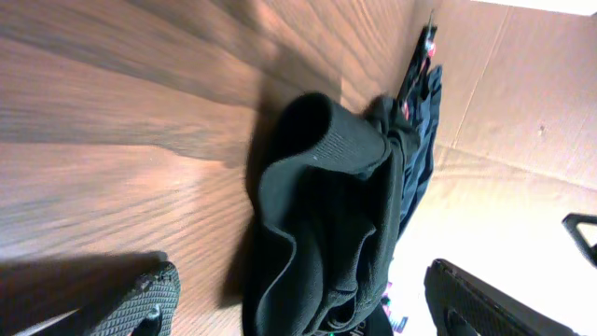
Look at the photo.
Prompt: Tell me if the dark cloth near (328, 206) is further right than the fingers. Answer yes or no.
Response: Yes.

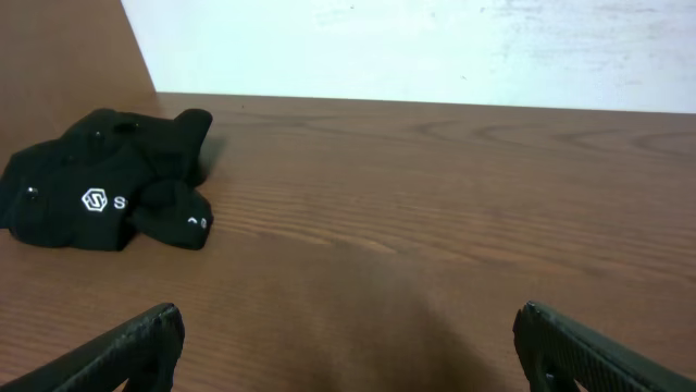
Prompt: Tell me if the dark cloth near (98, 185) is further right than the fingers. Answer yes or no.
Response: No.

